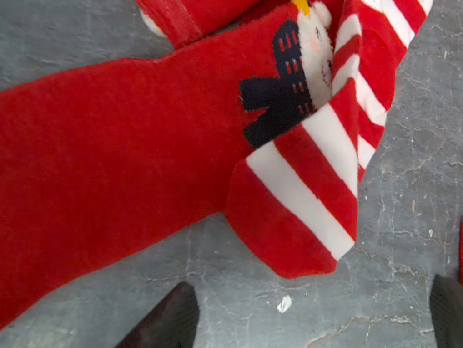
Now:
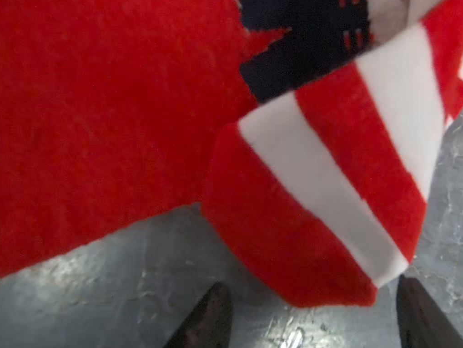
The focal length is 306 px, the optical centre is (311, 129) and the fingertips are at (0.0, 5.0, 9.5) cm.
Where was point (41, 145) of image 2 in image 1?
[135, 184]
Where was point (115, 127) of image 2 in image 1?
[174, 170]
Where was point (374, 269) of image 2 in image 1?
[332, 247]
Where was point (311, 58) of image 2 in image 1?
[282, 121]
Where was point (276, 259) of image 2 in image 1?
[269, 244]
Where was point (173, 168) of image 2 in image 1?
[206, 192]
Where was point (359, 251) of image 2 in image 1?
[321, 234]
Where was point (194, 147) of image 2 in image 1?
[218, 178]
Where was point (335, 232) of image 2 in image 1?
[304, 222]
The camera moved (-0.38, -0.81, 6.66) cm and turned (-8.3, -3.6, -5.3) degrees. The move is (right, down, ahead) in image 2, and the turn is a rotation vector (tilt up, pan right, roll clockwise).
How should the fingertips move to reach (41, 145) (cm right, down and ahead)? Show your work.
In image 1: (135, 184)
Lens distortion: small
Without the rotation = (135, 184) rotated by (8.3, 3.6, 5.3) degrees = (159, 123)
Shift in x = 159 - 41 = 118 px
Pixels from centre = 159 - 311 = -152 px
Depth = (focal length * move right - pixels from centre * move ahead) / shift = (306 * (-0.38) - (-152) * 6.66) / 118 = (-116.28 - (-1012.32)) / 118 = 896.04 / 118 = 7.6 cm
Right of the camera = (x - centre x) * depth / focal length = (41 - 311) * 7.6 / 306 = -6.7 cm
Down from the camera = (y - centre y) * depth / focal length = (145 - 129) * 7.6 / 306 = 0.4 cm
From the fingertips = (right, down, depth) - fingertips = (-6.7, 0.4, 7.6) - (0.0, 5.0, 9.5) = (-6.7, -4.6, -1.9) cm
Between the fingers? no
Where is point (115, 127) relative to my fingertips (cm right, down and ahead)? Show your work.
In image 1: (174, 170)
Lens distortion: small
Without the rotation = (174, 170) rotated by (8.3, 3.6, 5.3) degrees = (196, 113)
Shift in x = 196 - 115 = 81 px
Pixels from centre = 196 - 311 = -115 px
Depth = (focal length * move right - pixels from centre * move ahead) / shift = (306 * (-0.38) - (-115) * 6.66) / 81 = (-116.28 - (-765.9)) / 81 = 649.62 / 81 = 8.0 cm
Right of the camera = (x - centre x) * depth / focal length = (115 - 311) * 8.0 / 306 = -5.1 cm
Down from the camera = (y - centre y) * depth / focal length = (127 - 129) * 8.0 / 306 = -0.1 cm
From the fingertips = (right, down, depth) - fingertips = (-5.1, -0.1, 8.0) - (0.0, 5.0, 9.5) = (-5.1, -5.1, -1.5) cm
Between the fingers? no
